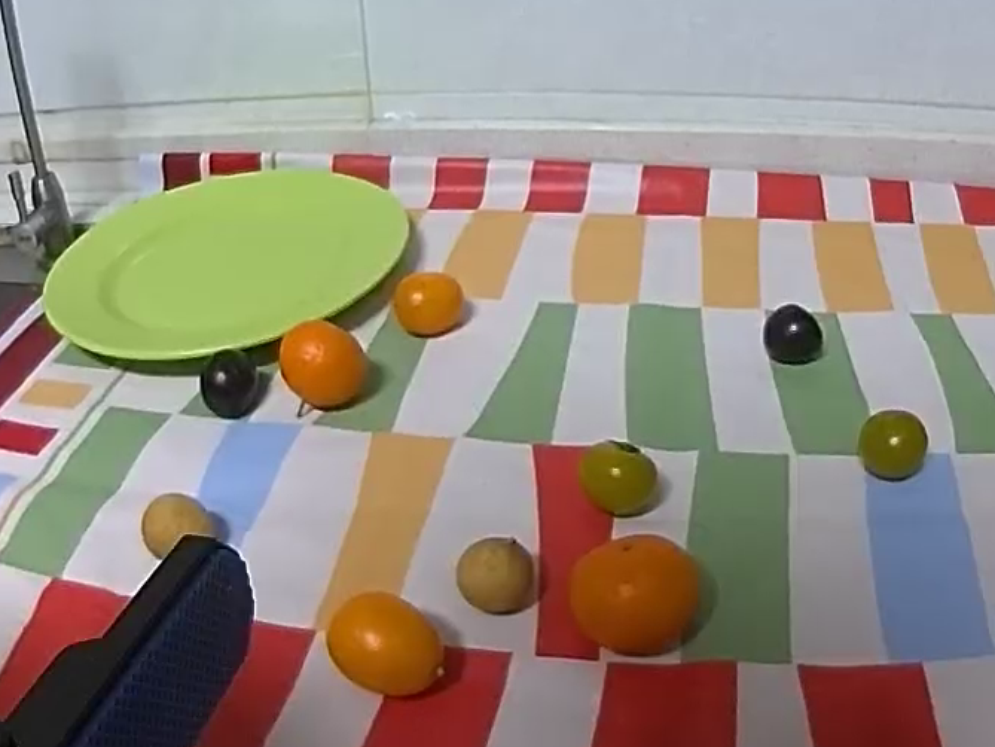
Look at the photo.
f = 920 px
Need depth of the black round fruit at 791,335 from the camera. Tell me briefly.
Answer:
Around 41.7 centimeters.
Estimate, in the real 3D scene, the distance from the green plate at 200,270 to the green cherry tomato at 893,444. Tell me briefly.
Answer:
38.3 centimeters
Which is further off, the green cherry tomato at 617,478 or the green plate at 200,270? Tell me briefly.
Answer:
The farther one is the green plate.
